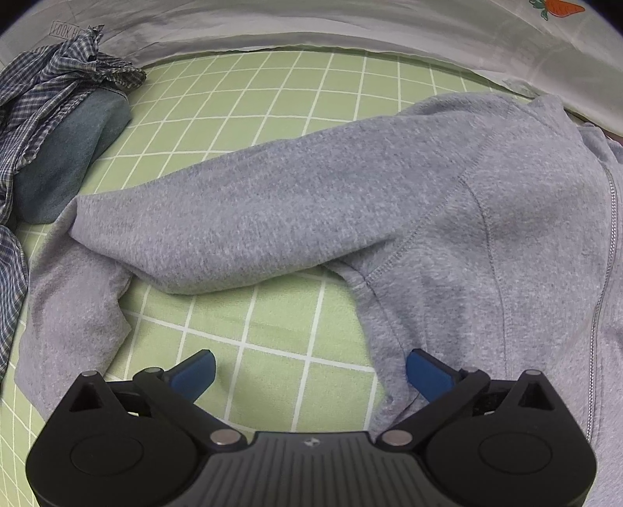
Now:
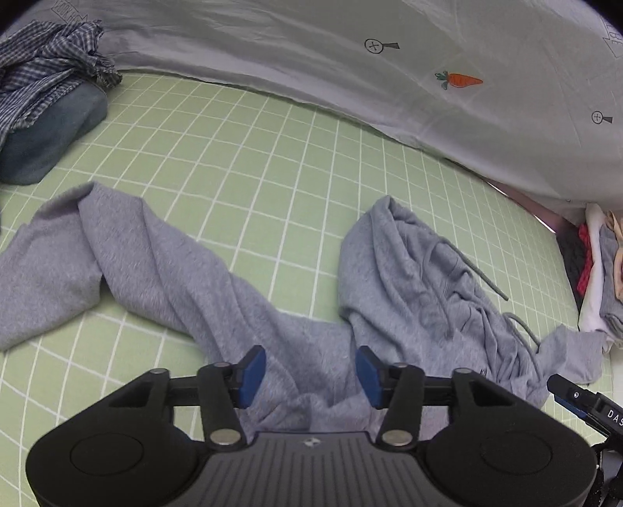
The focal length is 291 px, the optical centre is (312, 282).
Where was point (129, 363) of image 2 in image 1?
hidden
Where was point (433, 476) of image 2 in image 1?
on the gripper
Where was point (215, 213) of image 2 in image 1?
hidden
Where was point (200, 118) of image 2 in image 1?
[247, 94]
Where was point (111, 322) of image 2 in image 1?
hidden
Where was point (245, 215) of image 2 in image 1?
hidden
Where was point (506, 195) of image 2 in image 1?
out of view
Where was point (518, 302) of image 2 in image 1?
out of view
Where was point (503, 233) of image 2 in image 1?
out of view
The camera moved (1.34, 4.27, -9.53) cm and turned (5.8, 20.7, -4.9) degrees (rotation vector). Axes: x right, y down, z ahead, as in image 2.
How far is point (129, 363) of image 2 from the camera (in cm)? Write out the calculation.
In image 1: hidden, so can't triangulate
Depth ≈ 18.5 cm
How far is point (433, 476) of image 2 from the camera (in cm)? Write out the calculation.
In image 1: it moves with the camera, so can't triangulate
Depth ≈ 4.5 cm
